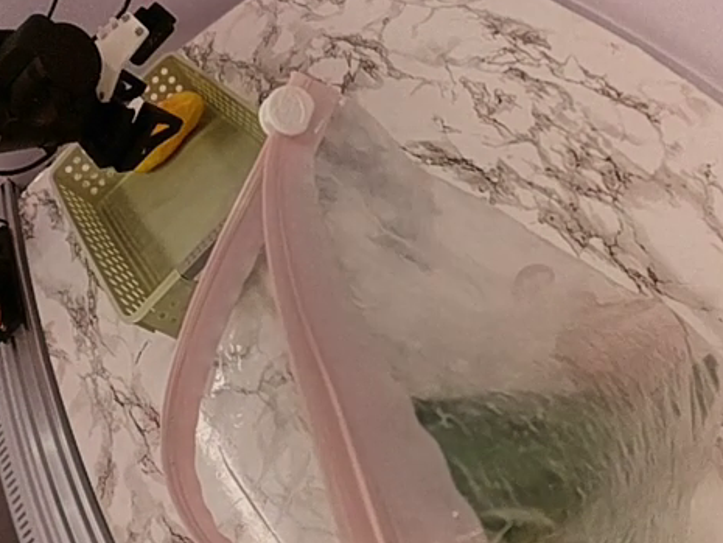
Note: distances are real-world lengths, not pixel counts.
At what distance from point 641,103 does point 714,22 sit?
0.110m

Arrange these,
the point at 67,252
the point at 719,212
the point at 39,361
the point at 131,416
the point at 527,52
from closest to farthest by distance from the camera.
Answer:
1. the point at 719,212
2. the point at 131,416
3. the point at 527,52
4. the point at 39,361
5. the point at 67,252

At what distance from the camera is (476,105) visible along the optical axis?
1.629 feet

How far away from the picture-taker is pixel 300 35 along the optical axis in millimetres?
636

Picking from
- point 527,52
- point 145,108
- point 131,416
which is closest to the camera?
point 145,108

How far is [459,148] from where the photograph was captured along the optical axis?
48.1cm

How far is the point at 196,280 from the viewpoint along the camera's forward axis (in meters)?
0.431

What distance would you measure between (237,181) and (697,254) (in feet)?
1.457

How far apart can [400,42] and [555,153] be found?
0.237 metres

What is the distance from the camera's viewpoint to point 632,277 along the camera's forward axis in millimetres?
377

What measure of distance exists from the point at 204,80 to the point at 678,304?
508 mm

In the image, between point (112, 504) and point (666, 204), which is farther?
point (112, 504)

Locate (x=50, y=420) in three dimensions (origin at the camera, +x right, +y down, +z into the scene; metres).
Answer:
(-0.344, 0.159, 0.507)

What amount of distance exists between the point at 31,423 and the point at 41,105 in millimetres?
375

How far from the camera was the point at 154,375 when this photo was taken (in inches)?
19.01

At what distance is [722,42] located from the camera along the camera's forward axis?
1.271ft

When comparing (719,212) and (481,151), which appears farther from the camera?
(481,151)

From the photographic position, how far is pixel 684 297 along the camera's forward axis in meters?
0.356

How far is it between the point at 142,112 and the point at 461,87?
0.306 m

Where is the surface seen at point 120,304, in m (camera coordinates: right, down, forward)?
(-0.206, 0.026, 0.427)

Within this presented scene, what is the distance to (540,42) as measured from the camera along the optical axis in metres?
0.508

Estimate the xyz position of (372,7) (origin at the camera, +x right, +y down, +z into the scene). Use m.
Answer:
(0.010, -0.331, 0.618)

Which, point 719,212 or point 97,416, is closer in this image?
point 719,212
